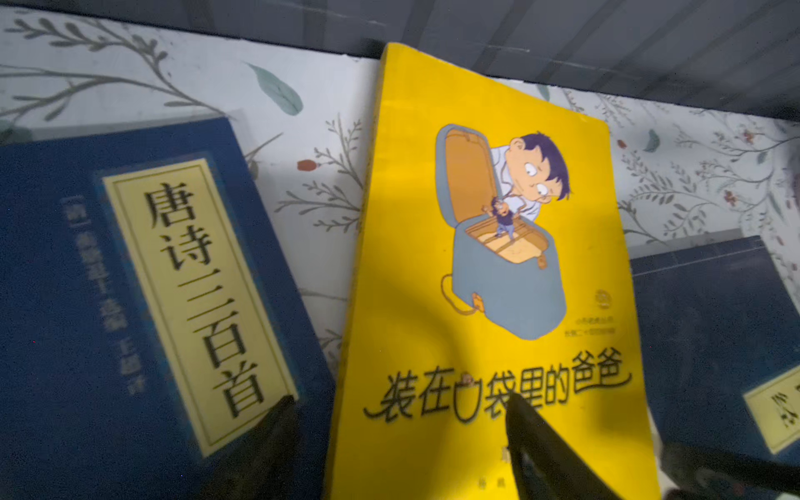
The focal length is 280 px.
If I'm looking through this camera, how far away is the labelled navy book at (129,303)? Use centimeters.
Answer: 8.4 cm
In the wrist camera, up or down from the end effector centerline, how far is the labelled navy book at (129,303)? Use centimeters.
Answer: 3.7 cm up
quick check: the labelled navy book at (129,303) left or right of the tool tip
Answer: left
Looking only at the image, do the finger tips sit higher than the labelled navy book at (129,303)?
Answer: no
